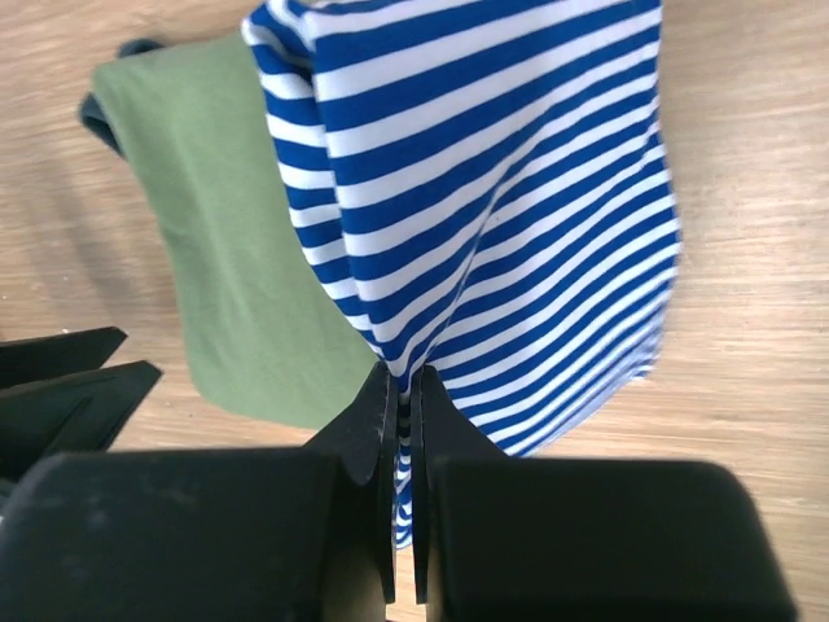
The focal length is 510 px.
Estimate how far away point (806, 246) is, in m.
0.213
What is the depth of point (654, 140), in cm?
19.6
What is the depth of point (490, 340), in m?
0.174
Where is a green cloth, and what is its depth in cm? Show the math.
Position in the image: (275, 353)
Endpoints: (154, 52), (308, 426)
Span in pixels = √((308 − 154)² + (426 − 52)²) = 404 px
Actual span ≈ 21.1 cm
Distance = focal length × actual span / span in pixels = 510 × 21.1 / 404 = 26.6 cm
